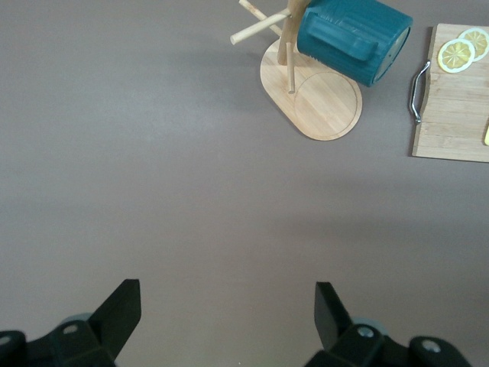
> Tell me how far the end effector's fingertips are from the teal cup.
My estimate: 26.6 cm.
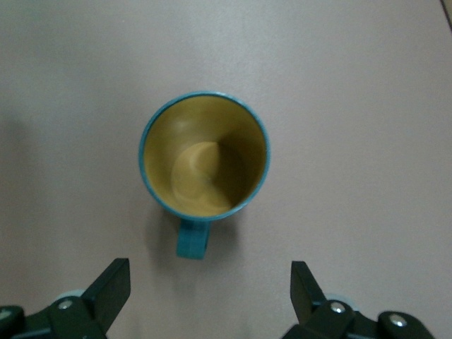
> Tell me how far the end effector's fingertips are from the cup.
My estimate: 12.9 cm.
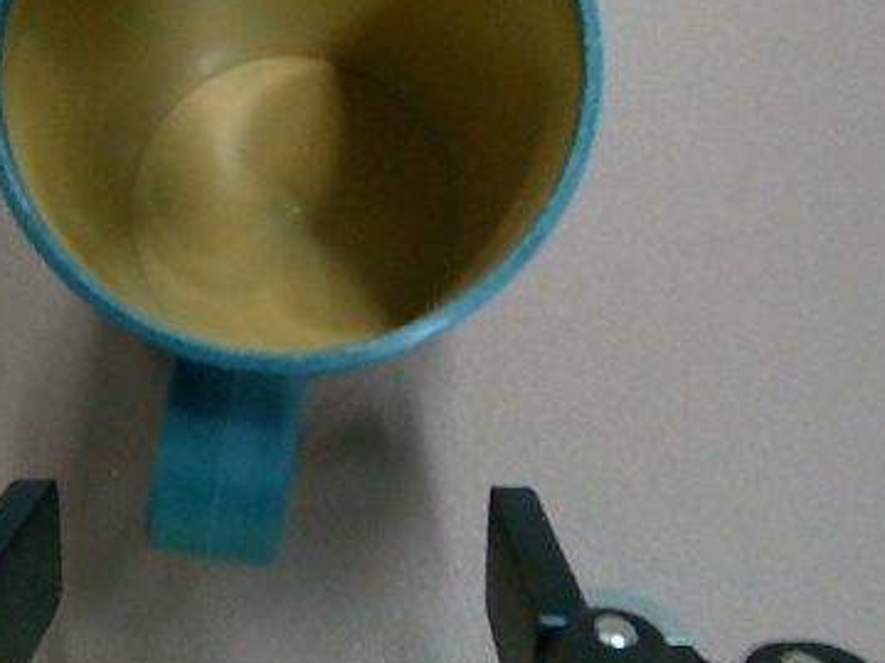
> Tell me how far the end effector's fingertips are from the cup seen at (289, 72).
My estimate: 10.7 cm.
